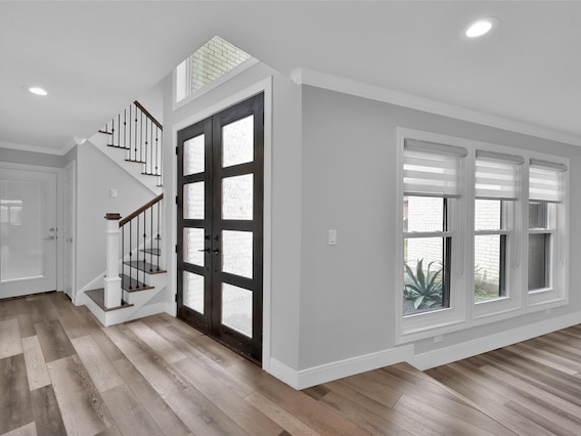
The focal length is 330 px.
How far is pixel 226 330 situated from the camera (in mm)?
3065

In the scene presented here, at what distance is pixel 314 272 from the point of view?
2.43 meters

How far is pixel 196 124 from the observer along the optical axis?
3.55m

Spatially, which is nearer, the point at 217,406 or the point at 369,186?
the point at 217,406

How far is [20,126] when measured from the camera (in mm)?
3804

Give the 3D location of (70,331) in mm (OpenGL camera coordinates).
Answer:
(-2373, -1215, -3399)

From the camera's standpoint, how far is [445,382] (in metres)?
2.86

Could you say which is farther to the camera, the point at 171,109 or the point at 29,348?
the point at 171,109

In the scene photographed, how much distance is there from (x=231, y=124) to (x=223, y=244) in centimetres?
115

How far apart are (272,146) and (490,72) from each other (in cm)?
168

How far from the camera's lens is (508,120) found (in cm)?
361

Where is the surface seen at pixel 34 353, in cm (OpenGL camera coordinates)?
(-230, -122, -283)

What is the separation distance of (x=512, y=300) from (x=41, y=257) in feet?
21.3

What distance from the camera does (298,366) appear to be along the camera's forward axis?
7.73 feet

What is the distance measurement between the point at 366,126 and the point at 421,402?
206 cm

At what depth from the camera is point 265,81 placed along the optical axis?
8.58 ft

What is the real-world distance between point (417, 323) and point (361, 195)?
1358 mm

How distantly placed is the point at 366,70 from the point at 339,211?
104 cm

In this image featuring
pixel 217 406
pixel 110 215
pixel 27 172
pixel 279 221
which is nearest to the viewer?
pixel 217 406

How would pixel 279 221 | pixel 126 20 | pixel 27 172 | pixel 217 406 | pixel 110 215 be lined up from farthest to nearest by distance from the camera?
pixel 27 172 → pixel 110 215 → pixel 279 221 → pixel 217 406 → pixel 126 20

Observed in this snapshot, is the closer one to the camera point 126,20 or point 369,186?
point 126,20

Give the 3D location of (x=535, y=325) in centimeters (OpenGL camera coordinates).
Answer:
(293, -130, -403)

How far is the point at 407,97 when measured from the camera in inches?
112
